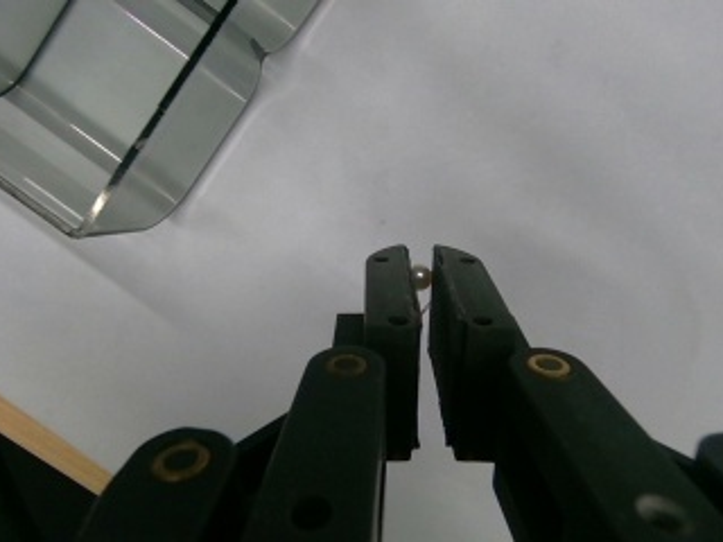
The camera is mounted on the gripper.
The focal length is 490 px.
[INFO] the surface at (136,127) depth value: 15.3cm.
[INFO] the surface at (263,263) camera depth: 15.7cm.
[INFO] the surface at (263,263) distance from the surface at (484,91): 8.6cm.
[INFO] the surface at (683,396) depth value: 15.6cm.
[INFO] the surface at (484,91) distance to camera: 14.8cm.
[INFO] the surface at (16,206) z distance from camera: 15.8cm.
